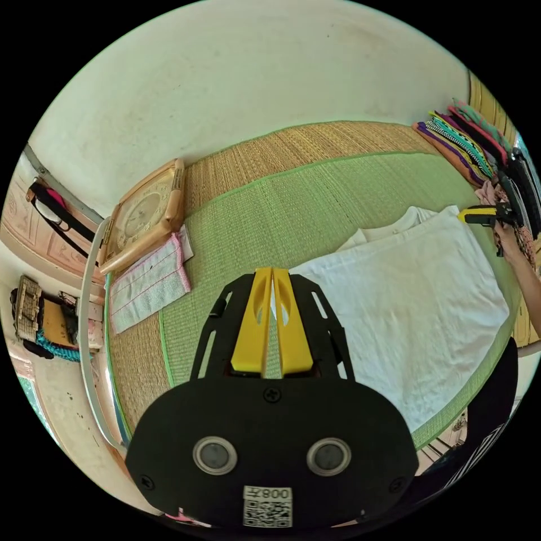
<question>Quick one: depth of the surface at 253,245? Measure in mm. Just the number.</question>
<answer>319</answer>
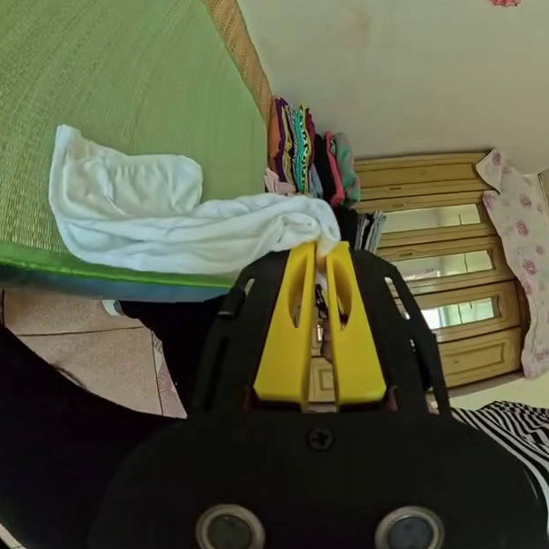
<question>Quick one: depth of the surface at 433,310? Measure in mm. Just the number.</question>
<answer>1617</answer>
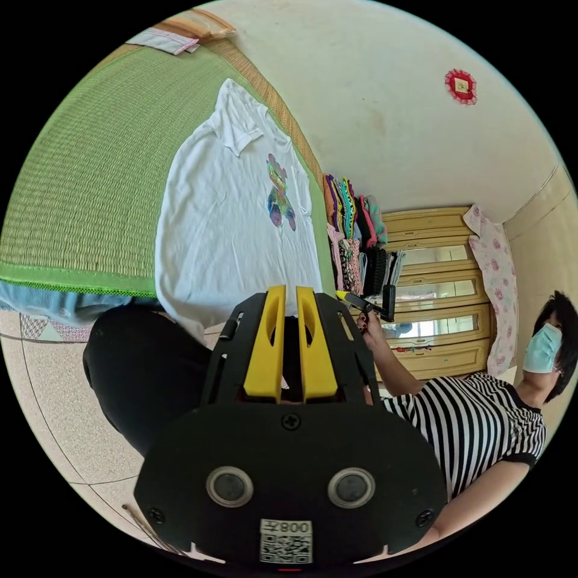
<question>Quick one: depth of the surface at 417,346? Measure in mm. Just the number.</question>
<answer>1463</answer>
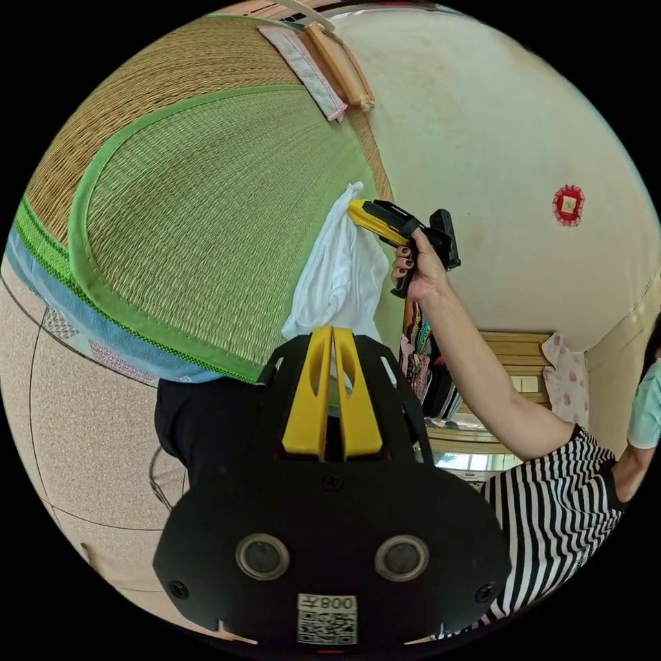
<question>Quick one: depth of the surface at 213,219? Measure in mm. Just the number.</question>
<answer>136</answer>
